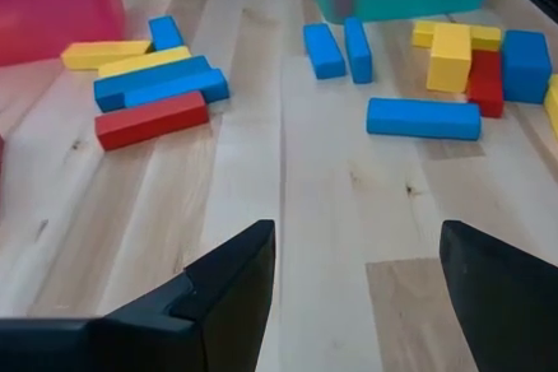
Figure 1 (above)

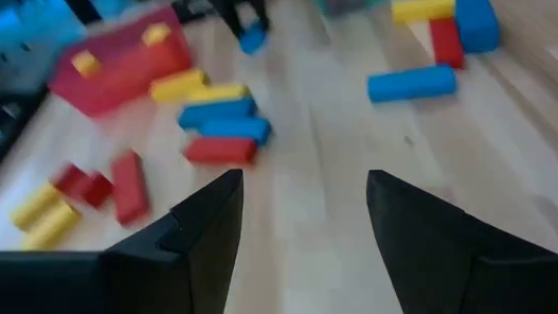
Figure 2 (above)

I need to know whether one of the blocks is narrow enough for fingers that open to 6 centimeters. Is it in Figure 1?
Yep.
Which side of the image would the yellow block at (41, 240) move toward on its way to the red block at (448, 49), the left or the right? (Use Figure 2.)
Right.
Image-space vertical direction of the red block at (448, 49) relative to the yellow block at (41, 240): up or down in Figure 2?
Up.
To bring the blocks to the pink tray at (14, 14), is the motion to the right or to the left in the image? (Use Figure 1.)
Left.
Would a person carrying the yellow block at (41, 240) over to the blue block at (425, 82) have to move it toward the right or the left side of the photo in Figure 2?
Right.
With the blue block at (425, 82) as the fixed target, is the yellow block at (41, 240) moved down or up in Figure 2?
Up.
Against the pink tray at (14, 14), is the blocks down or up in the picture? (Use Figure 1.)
Down.
